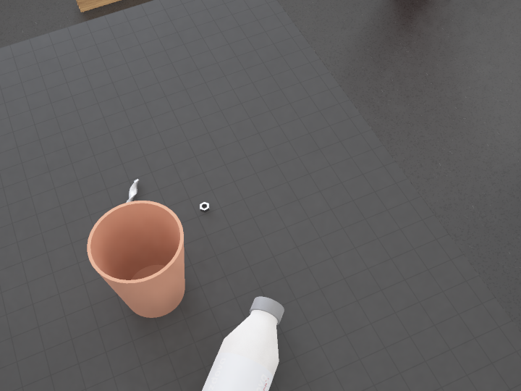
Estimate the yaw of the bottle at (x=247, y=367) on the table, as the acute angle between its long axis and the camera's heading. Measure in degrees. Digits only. 24
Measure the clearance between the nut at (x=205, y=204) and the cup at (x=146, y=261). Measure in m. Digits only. 0.07
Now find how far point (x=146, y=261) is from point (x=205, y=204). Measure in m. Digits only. 0.09
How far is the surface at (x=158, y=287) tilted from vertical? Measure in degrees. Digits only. 8
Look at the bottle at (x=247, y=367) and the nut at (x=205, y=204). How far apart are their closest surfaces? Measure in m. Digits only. 0.13
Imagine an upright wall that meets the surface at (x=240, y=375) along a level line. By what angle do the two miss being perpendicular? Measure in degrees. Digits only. 10
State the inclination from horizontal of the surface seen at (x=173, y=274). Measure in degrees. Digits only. 82
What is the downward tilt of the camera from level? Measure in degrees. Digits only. 54
